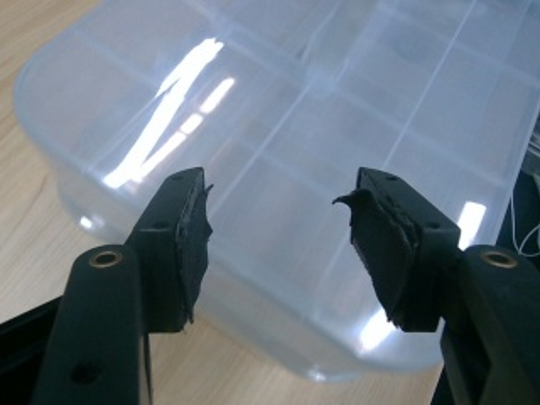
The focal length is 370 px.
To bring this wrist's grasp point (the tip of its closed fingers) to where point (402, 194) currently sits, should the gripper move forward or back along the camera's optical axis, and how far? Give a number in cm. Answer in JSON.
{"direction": "back", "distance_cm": 1.9}

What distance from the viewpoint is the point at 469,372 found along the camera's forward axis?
0.221 ft

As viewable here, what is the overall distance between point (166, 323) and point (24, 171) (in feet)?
0.939

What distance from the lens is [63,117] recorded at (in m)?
0.317

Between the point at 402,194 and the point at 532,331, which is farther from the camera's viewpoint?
the point at 402,194

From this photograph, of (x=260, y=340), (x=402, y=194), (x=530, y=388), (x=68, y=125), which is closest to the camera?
(x=530, y=388)

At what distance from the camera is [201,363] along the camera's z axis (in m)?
0.263

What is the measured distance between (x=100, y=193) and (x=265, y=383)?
20.0 cm

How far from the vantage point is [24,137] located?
308mm

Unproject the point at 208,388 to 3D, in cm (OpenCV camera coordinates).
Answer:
(-4.4, 13.2, 25.7)

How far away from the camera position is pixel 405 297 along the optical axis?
0.273 ft

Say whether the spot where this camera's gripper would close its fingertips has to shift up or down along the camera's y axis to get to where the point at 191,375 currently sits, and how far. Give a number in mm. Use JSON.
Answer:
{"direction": "down", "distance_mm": 116}

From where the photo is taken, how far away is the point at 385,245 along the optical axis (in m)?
0.092

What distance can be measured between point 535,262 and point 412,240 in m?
0.386

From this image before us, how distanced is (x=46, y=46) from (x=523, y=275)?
414 millimetres

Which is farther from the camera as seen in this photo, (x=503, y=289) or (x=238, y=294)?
(x=238, y=294)

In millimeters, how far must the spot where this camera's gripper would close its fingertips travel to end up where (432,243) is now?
46

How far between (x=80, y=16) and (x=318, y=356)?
0.398 m

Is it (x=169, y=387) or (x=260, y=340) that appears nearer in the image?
(x=169, y=387)

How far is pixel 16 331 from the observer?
0.212ft

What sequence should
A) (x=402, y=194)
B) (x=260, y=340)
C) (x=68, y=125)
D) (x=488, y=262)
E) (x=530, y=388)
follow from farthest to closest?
(x=68, y=125), (x=260, y=340), (x=402, y=194), (x=488, y=262), (x=530, y=388)

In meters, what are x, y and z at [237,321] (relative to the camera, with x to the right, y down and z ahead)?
(-0.025, 0.091, 0.278)

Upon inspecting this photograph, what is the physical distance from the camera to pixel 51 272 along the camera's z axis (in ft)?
0.884

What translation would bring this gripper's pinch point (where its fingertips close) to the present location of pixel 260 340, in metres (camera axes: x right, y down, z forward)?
(-0.012, 0.096, 0.162)

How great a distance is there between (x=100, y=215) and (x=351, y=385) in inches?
9.33

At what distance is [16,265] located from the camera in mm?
267

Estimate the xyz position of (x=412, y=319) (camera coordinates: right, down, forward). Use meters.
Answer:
(0.033, 0.027, 0.085)
